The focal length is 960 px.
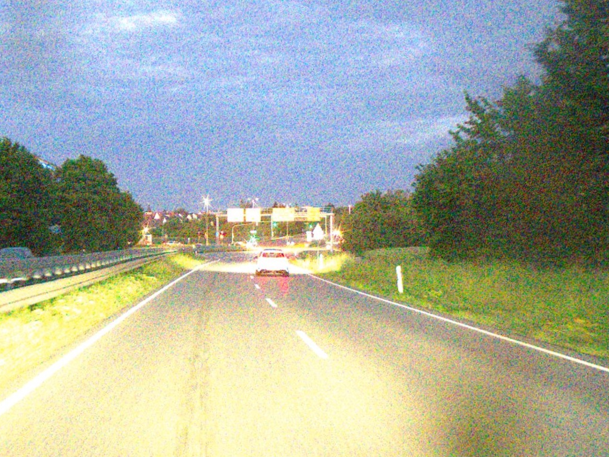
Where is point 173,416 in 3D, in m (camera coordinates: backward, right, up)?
(-8.49, -1.17, -1.60)

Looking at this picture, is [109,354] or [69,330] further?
[69,330]

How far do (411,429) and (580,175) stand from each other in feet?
110

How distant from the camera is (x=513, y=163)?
45721 mm

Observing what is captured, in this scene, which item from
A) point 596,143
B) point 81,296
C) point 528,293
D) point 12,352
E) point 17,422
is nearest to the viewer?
point 17,422

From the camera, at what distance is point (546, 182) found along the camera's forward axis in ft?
133

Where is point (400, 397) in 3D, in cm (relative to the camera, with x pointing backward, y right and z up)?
(-997, 98, -166)

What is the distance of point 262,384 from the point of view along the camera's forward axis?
10.6 m

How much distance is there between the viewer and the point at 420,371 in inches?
478

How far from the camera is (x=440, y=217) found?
56.1 meters

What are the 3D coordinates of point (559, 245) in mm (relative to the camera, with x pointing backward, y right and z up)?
(-39614, 10250, -680)

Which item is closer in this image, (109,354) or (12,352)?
(12,352)

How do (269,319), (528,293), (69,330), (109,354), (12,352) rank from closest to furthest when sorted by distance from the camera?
(12,352), (109,354), (69,330), (269,319), (528,293)

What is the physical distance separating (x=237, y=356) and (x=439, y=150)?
48514 mm

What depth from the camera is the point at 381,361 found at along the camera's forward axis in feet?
43.3

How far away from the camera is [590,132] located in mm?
36041

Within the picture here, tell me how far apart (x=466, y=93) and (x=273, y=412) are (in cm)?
4417

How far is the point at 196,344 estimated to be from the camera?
48.7ft

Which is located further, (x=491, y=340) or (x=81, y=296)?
(x=81, y=296)

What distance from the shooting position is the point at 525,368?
12.7 metres

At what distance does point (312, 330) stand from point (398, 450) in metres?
10.6

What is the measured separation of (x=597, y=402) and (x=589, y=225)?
2877cm

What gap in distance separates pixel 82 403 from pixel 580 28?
3443 cm
